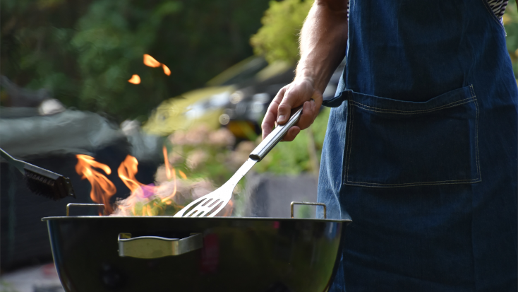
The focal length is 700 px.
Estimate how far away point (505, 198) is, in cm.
141.4
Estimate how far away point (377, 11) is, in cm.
144.8
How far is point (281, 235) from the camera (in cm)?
116.2
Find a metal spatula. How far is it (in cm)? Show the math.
Pixel: (229, 186)
Edges: (174, 215), (301, 112)
Span in pixels = √((301 - 174)² + (215 - 112)²) = 164 px
Physical span ≈ 30.7 cm
Distance = focal length × physical span / span in pixels = 700 × 30.7 / 164 = 131.0 cm
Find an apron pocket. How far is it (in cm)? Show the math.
Pixel: (412, 140)
Edges: (346, 146), (477, 136)
Span in pixels = √((477 - 346)² + (146 - 136)²) = 131 px
Physical span ≈ 26.5 cm
Distance = focal length × physical span / span in pixels = 700 × 26.5 / 131 = 141.6 cm
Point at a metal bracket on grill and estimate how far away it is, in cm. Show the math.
Pixel: (157, 245)
Edges: (118, 247), (202, 244)
Span in pixels = √((202 - 118)² + (247 - 244)²) = 84 px
Physical span ≈ 13.4 cm
Distance = focal length × physical span / span in pixels = 700 × 13.4 / 84 = 111.7 cm
